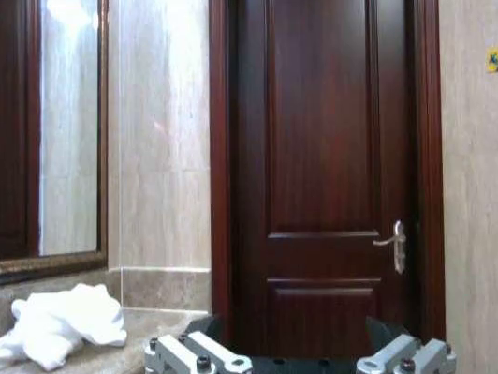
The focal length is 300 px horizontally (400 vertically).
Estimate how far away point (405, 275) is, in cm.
114.6
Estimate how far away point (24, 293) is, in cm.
79.2
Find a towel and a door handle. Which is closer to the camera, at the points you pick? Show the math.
Towel: at (53, 321), depth ≈ 71.7 cm
Door handle: at (399, 240), depth ≈ 114.3 cm
Depths: 71.7 < 114.3
Answer: towel
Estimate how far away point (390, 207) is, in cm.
115.9
